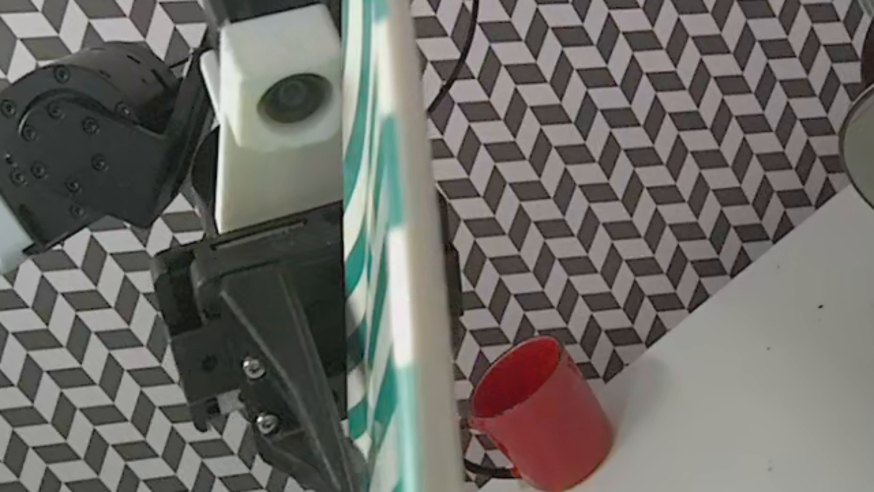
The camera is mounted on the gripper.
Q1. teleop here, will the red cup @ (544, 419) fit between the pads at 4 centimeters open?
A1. No.

